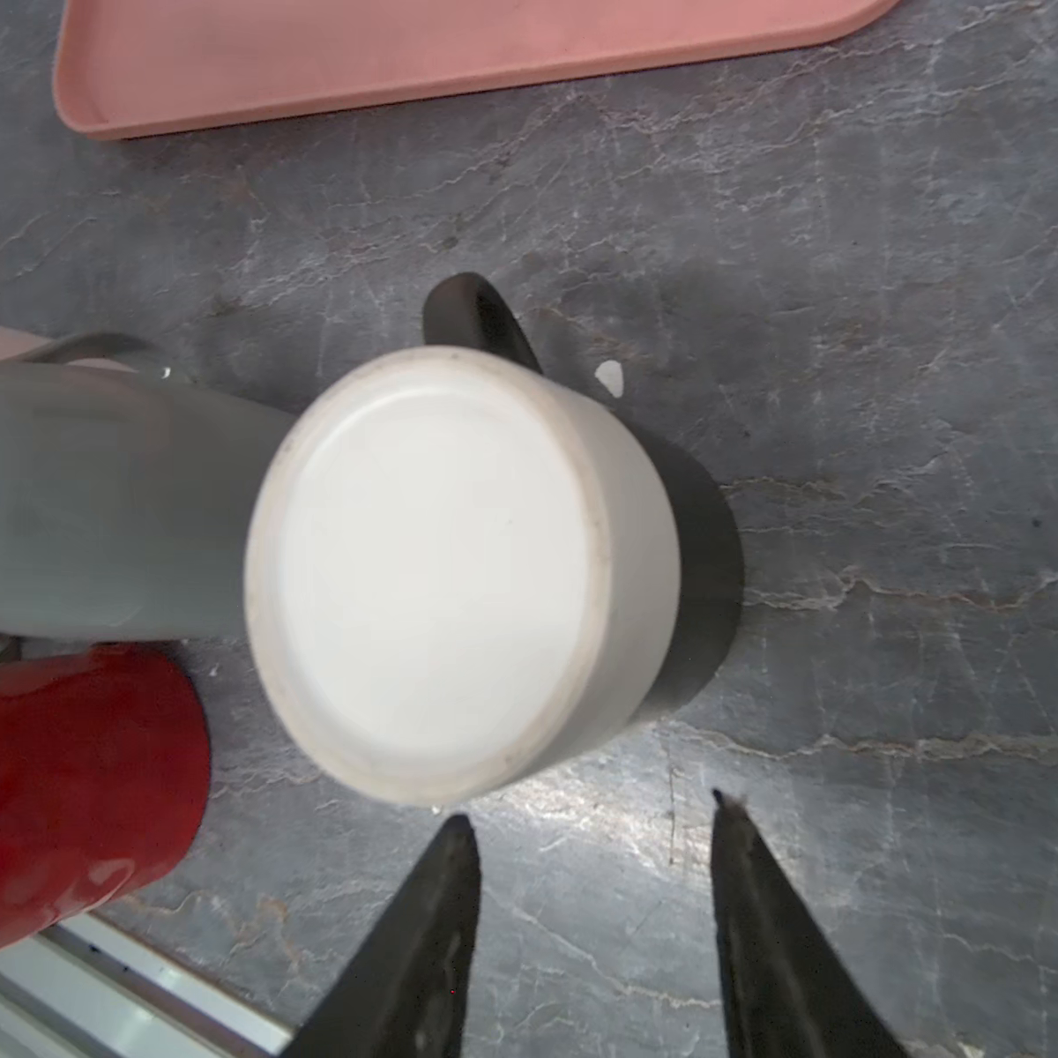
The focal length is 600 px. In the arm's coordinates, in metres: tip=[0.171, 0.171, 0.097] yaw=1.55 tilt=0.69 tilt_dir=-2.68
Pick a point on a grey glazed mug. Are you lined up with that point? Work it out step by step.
Grey glazed mug: pixel (48, 490)
Spot straight below the gripper: (692, 731)
Offset right in the picture ≈ -0.134 m
Offset up in the picture ≈ 0.061 m
Picture right, in the arm's axes = (cos(yaw), sin(yaw)) = (cos(1.55), sin(1.55)) = (0.021, 1.000)
Picture up, in the arm's axes = (-sin(yaw), cos(yaw)) = (-1.000, 0.021)
Move = offset right × picture right + offset up × picture up = -0.134 × (0.021, 1.000) + 0.061 × (-1.000, 0.021) = (-0.064, -0.133) m
Target = tip + move = (0.171, 0.171) + (-0.064, -0.133) = (0.107, 0.038) m
Length of the move = √((-0.064)² + (-0.133)²) = 0.148 m
Lined up (within 0.02 m)? 0.148 ≥ 0.02, so no
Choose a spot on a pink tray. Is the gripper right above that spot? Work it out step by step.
Pink tray: pixel (160, 63)
Spot straight below the gripper: (692, 731)
Offset right in the picture ≈ -0.240 m
Offset up in the picture ≈ 0.267 m
Picture right, in the arm's axes = (cos(yaw), sin(yaw)) = (cos(1.55), sin(1.55)) = (0.021, 1.000)
Picture up, in the arm's axes = (-sin(yaw), cos(yaw)) = (-1.000, 0.021)
Move = offset right × picture right + offset up × picture up = -0.240 × (0.021, 1.000) + 0.267 × (-1.000, 0.021) = (-0.272, -0.234) m
Target = tip + move = (0.171, 0.171) + (-0.272, -0.234) = (-0.101, -0.063) m
Length of the move = √((-0.272)² + (-0.234)²) = 0.359 m
Lined up (within 0.02 m)? 0.359 ≥ 0.02, so no
